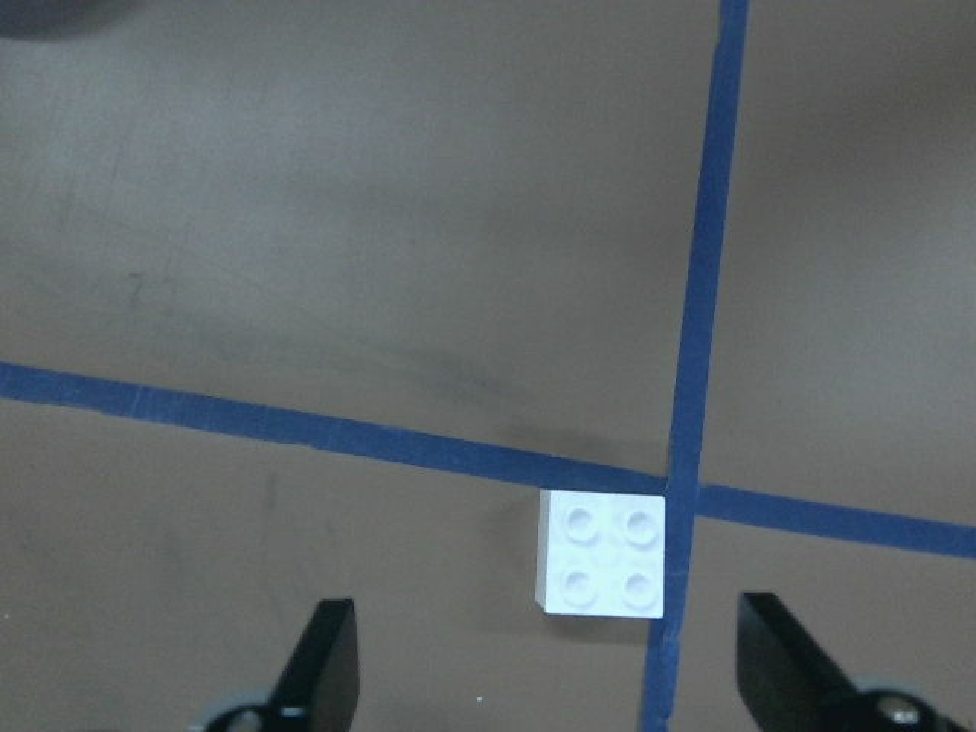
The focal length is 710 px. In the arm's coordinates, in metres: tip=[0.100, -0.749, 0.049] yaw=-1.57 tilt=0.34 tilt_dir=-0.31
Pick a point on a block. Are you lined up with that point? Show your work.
Block: pixel (601, 540)
Going straight down, the gripper lands at: (516, 599)
Error right in the picture ≈ 0.021 m
Error up in the picture ≈ 0.017 m
Picture right, in the arm's axes = (cos(yaw), sin(yaw)) = (cos(-1.57), sin(-1.57)) = (0.001, -1.000)
Picture up, in the arm's axes = (-sin(yaw), cos(yaw)) = (1.000, 0.001)
Move = error right × picture right + error up × picture up = 0.021 × (0.001, -1.000) + 0.017 × (1.000, 0.001) = (0.017, -0.021) m
Target = tip + move = (0.100, -0.749) + (0.017, -0.021) = (0.117, -0.770) m
Distance to move = √(0.017² + (-0.021)²) = 0.027 m
Lined up (within 0.02 m)? 0.027 ≥ 0.02, so no
